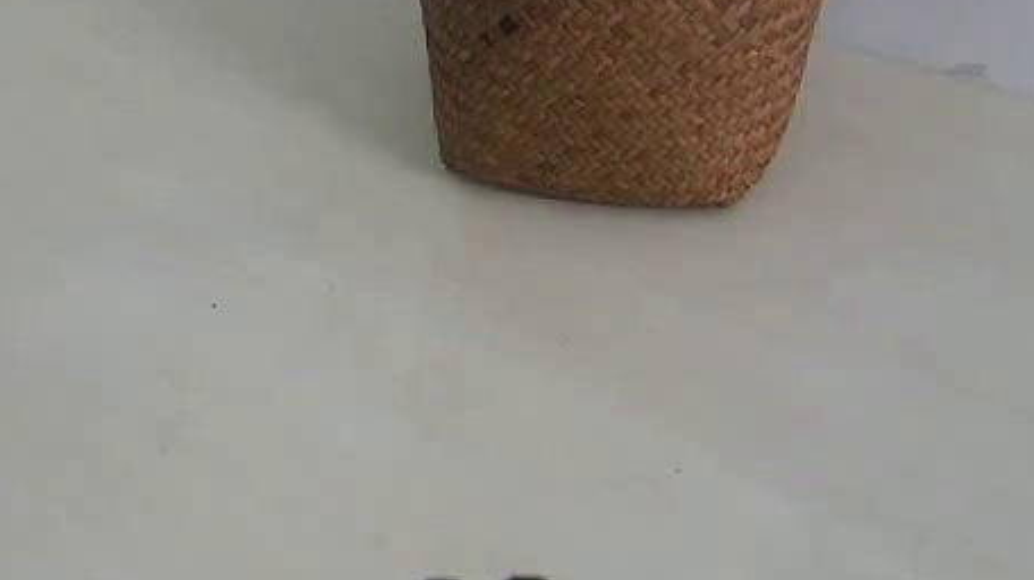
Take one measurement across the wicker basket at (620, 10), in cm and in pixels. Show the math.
Physical size ≈ 18.5 cm
Opposite edges: (427, 33), (810, 33)
Size in the image = 810 - 427 = 383 px
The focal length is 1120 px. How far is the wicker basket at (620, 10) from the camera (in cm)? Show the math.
Distance from the camera = focal length * physical size / size in the image = 1120 * 18.5 / 383 = 54.1 cm
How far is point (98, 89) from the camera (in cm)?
69.8
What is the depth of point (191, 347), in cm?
52.2
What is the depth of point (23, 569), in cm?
43.4
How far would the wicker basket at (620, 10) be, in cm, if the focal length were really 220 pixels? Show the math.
Distance from the camera = focal length * physical size / size in the image = 220 * 18.5 / 383 = 10.6 cm
